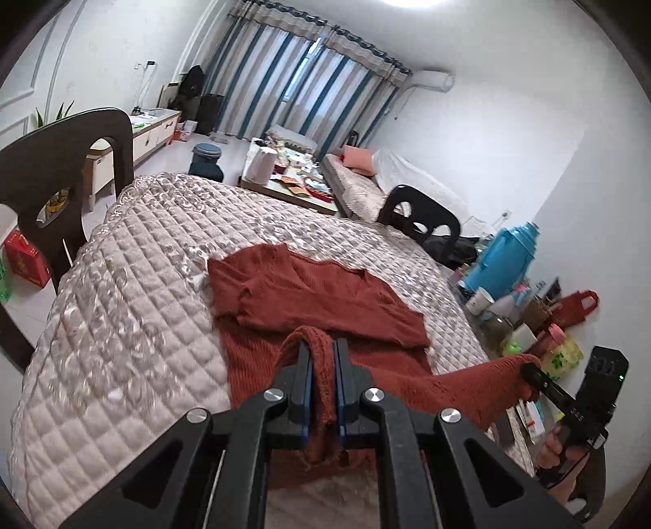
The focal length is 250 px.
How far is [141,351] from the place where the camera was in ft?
0.668

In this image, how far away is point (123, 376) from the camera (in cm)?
17.4

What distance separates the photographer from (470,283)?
2.554ft

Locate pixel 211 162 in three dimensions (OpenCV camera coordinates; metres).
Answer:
(-0.895, -0.960, 1.748)

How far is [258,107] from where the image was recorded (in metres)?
3.131

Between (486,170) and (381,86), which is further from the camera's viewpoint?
(381,86)

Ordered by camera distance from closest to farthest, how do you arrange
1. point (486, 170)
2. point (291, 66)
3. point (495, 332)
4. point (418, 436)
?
point (418, 436), point (495, 332), point (486, 170), point (291, 66)

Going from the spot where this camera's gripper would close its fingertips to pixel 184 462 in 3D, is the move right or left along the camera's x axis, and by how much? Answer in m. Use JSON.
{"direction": "left", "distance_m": 0.035}

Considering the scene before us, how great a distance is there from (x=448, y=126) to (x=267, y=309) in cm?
333.1

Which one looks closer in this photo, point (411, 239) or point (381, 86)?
point (411, 239)

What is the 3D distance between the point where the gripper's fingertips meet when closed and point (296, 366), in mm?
37

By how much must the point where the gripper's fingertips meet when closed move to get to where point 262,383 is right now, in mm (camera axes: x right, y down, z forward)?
(-61, 75, 112)

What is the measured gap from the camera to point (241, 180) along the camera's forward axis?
131.0cm

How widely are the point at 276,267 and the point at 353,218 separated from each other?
207.3cm

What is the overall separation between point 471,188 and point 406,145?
55.24 inches

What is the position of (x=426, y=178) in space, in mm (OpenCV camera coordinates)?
(1187, -1150, 2483)

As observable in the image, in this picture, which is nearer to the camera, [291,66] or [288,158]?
[288,158]

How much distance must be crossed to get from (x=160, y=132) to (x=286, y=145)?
1671mm

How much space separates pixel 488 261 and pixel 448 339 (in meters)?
0.421

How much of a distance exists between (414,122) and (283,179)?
108.00 inches

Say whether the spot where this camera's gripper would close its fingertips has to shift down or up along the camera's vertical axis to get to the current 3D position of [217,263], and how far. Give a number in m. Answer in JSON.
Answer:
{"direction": "up", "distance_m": 0.056}

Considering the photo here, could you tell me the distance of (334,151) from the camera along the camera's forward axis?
11.397 ft

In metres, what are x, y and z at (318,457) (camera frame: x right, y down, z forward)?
(-0.001, 0.071, 0.082)

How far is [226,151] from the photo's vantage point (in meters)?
2.772

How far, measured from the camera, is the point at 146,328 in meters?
0.223

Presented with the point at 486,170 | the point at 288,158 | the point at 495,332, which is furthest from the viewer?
the point at 486,170

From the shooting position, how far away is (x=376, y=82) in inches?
121.07
